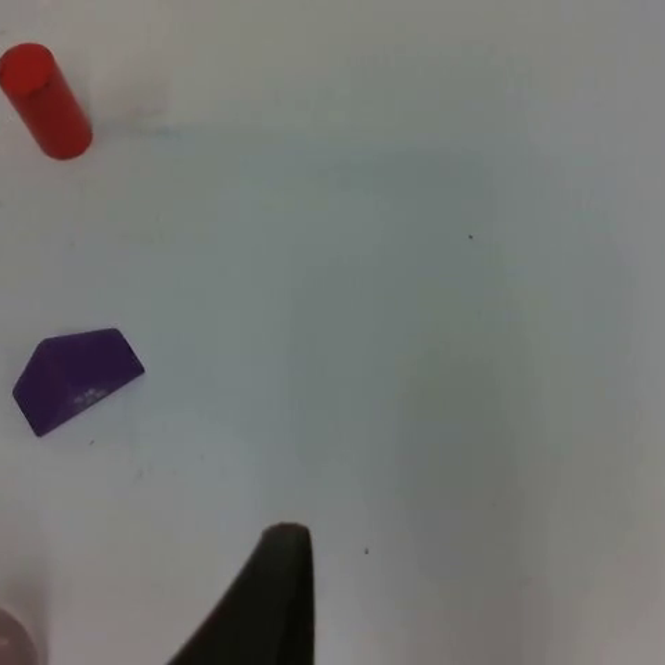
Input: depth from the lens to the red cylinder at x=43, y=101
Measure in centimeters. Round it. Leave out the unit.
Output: 42
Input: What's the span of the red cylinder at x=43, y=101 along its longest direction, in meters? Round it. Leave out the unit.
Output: 0.06
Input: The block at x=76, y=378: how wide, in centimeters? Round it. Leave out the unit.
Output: 4
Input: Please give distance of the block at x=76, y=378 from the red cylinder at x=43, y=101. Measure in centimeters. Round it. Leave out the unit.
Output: 14
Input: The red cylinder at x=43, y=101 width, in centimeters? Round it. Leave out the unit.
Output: 3
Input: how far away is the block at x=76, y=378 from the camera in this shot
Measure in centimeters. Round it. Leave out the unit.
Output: 39
